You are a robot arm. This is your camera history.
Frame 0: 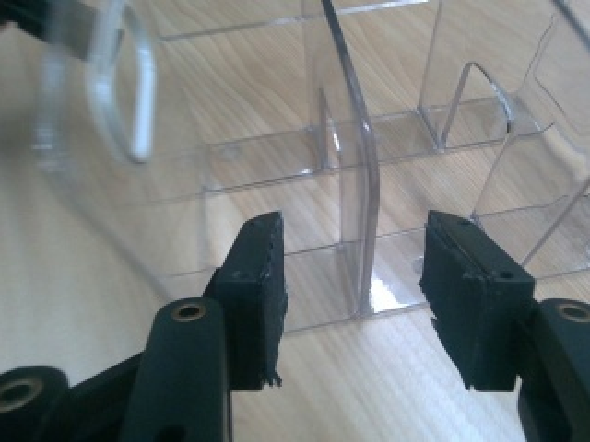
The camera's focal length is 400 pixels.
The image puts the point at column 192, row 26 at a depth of 14.7 inches.
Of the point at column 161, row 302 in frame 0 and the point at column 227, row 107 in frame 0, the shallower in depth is the point at column 161, row 302 in frame 0.
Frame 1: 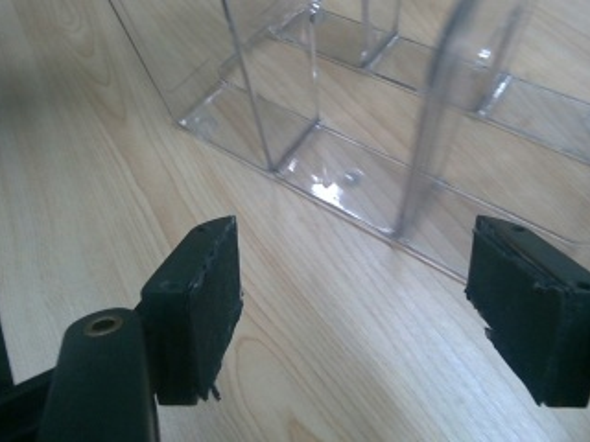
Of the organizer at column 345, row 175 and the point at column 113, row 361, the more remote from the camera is the organizer at column 345, row 175.
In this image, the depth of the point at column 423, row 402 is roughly 6.5 inches.
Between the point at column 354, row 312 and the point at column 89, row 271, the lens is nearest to the point at column 354, row 312.
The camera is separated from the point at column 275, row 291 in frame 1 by 7.8 inches.
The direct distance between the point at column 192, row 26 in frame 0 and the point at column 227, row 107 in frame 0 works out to 4.8 inches.
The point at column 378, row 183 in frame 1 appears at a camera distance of 8.7 inches.
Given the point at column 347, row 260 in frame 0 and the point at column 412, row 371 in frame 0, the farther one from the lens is the point at column 347, row 260 in frame 0.
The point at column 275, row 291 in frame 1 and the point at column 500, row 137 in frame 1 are 6.2 inches apart.
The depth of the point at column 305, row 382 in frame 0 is 7.7 inches.
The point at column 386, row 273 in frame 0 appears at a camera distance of 8.8 inches.
